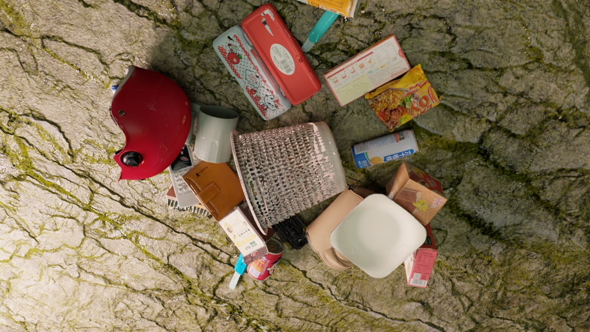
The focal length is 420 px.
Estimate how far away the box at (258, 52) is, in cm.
85.6
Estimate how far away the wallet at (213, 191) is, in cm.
95.7
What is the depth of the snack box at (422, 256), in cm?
96.0
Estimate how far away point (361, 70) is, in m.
0.832
